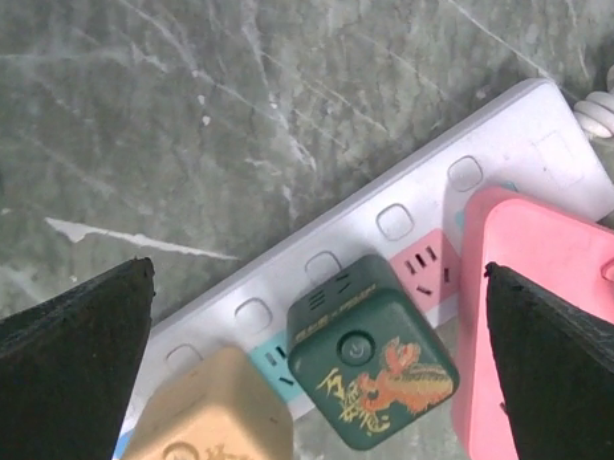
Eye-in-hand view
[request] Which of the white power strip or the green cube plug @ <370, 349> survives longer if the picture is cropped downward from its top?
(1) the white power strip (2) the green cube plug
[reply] (2)
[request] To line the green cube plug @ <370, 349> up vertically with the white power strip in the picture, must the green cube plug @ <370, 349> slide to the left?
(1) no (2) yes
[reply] (1)
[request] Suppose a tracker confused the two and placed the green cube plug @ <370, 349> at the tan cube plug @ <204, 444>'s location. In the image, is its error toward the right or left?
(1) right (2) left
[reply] (2)
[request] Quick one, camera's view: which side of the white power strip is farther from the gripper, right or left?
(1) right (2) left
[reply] (1)
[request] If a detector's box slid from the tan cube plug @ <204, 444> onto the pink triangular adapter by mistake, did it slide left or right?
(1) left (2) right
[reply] (2)
